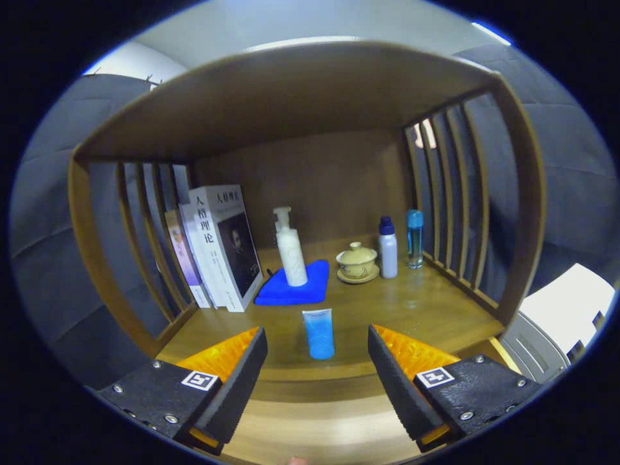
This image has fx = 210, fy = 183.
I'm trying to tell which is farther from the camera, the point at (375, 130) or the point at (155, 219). point at (375, 130)
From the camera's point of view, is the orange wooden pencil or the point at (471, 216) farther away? Not visible
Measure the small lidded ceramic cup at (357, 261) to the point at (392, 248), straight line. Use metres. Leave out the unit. 0.072
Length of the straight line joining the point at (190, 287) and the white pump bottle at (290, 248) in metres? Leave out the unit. 0.224
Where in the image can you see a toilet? Can't see any toilet
